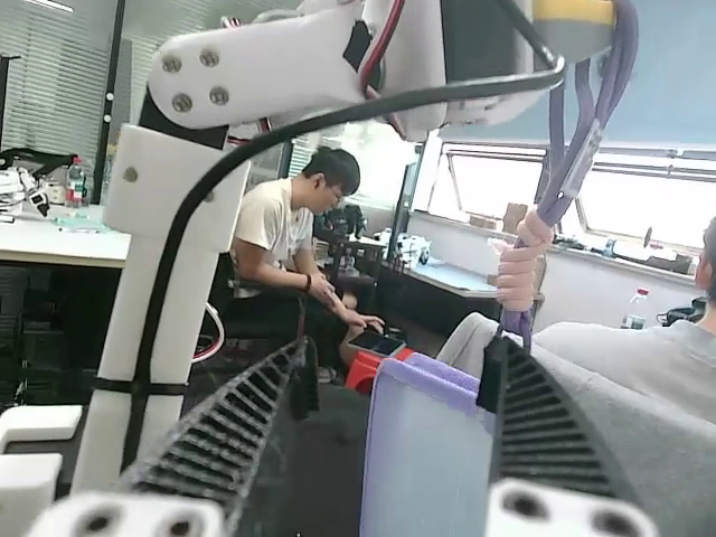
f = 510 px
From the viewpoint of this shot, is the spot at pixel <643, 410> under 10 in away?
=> No.
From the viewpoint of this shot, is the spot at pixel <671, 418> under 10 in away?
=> No.
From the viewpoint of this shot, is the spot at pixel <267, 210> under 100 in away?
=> Yes.
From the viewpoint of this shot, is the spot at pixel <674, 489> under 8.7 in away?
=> No.
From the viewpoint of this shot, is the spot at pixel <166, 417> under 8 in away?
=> No.
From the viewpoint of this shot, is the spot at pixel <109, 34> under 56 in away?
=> No.
